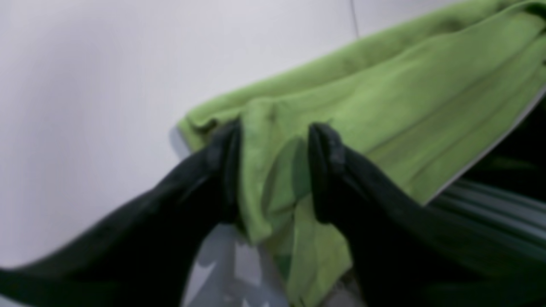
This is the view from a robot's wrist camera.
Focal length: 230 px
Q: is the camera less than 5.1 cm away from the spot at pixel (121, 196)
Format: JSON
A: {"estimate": false}
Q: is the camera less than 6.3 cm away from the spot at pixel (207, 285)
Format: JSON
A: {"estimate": false}
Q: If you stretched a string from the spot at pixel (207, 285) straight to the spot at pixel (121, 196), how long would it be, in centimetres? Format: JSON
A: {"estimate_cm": 7.1}
